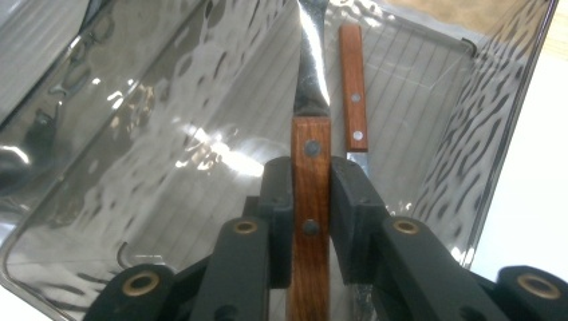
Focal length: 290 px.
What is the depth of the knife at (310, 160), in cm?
8.2
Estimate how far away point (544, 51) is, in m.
0.218
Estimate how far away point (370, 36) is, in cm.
22.3
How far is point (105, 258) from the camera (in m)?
0.161
